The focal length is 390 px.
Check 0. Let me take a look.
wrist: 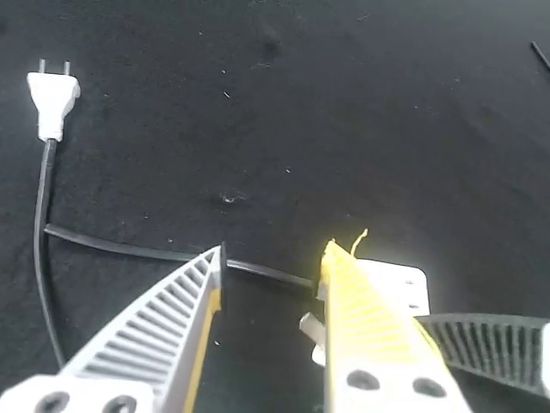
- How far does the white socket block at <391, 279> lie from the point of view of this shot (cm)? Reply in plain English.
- Close to 20 centimetres.
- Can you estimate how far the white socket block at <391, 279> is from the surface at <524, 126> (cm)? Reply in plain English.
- approx 22 centimetres
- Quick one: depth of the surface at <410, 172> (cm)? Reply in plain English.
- Roughly 26 centimetres.
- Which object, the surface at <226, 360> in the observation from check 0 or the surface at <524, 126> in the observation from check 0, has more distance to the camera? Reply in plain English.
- the surface at <524, 126> in the observation from check 0
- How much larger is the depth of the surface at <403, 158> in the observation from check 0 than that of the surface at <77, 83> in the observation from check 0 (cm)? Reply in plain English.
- 4 centimetres behind.
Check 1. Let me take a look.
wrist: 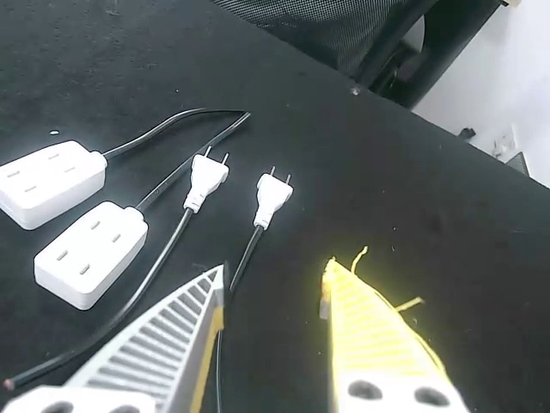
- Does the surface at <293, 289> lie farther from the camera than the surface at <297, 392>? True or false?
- true
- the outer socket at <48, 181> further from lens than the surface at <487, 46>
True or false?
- false
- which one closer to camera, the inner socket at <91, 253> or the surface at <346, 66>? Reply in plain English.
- Should be the inner socket at <91, 253>.
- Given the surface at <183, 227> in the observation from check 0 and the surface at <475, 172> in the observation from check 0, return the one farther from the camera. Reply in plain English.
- The surface at <475, 172> in the observation from check 0 lies farther out.
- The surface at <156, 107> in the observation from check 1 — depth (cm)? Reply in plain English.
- Roughly 28 centimetres from the viewpoint.
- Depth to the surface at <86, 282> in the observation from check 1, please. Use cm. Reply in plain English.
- 17 centimetres.
